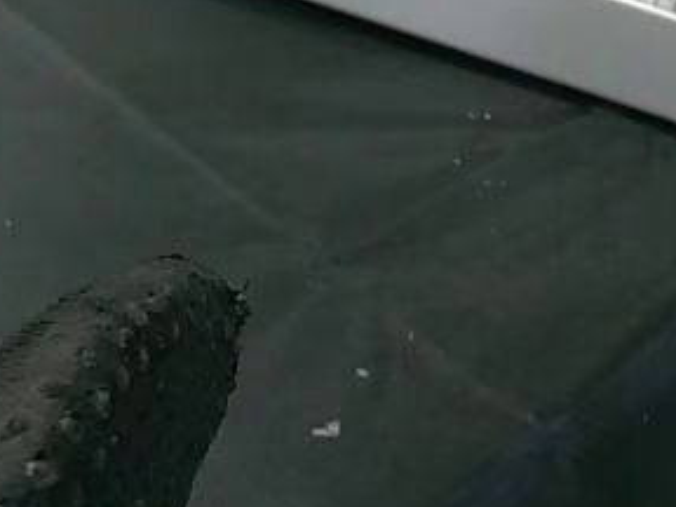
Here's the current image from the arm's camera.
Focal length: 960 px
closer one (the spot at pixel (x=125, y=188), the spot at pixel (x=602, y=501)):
The spot at pixel (x=602, y=501)
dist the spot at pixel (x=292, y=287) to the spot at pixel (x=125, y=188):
0.056 m
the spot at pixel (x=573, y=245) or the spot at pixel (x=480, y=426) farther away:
The spot at pixel (x=573, y=245)
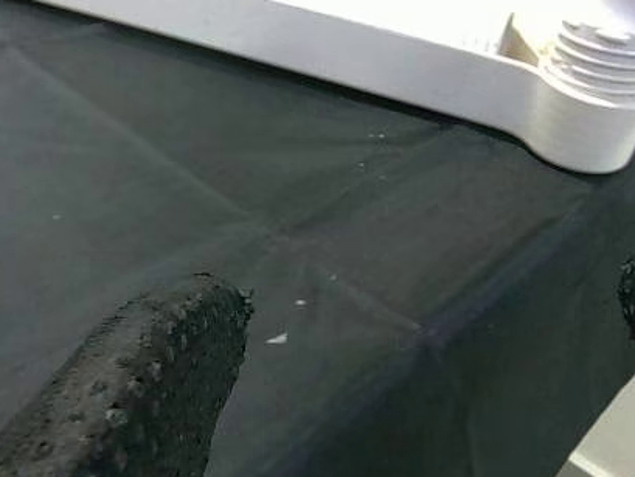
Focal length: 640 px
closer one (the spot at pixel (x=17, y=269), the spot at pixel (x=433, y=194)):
The spot at pixel (x=17, y=269)
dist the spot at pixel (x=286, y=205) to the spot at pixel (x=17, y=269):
0.101 m
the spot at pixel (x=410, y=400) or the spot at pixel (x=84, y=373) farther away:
The spot at pixel (x=410, y=400)
